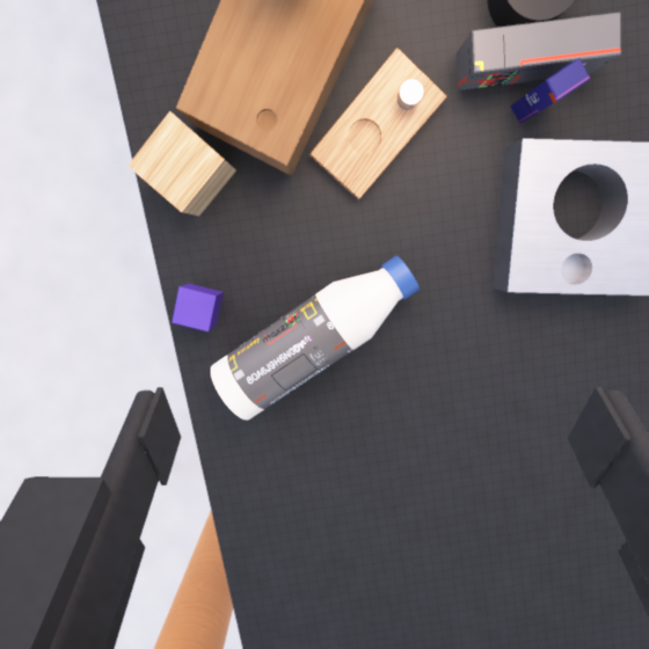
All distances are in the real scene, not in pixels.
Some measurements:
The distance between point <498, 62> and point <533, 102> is 3.6 cm.
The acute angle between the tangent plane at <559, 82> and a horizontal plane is 0 deg.
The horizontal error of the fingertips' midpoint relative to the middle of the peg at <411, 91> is 15.3 cm.
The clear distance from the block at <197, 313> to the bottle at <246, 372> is 2.2 cm.
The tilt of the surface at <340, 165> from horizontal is 0 deg.
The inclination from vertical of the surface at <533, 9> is 90 deg.
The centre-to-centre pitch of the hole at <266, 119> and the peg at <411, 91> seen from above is 9.9 cm.
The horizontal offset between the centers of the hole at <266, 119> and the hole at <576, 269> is 23.8 cm.
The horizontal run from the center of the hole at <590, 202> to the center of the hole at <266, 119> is 22.9 cm.
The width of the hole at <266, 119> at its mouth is 1.3 cm.
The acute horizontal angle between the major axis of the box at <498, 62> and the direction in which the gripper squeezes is 6 deg.
